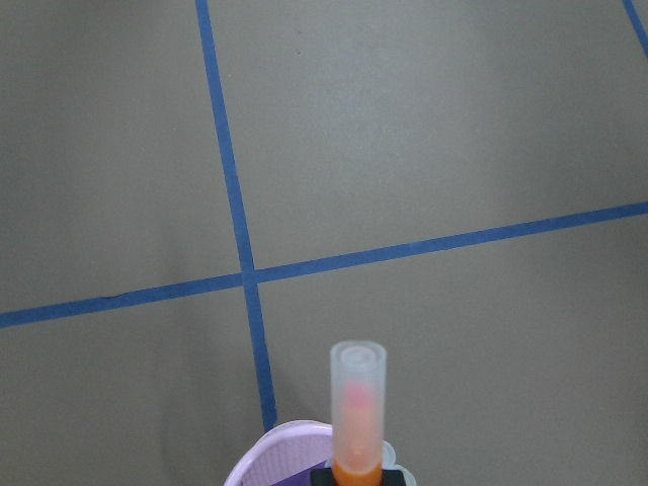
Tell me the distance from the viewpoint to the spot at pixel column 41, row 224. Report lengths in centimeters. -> 34.0 centimeters
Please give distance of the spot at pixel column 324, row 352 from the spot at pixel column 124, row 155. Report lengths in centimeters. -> 21.3 centimeters
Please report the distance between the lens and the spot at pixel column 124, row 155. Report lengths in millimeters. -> 361 millimeters
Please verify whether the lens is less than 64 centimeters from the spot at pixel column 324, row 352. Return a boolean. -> true
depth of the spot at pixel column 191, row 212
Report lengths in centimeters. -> 35.3 centimeters
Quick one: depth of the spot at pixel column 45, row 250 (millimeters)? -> 335 millimeters
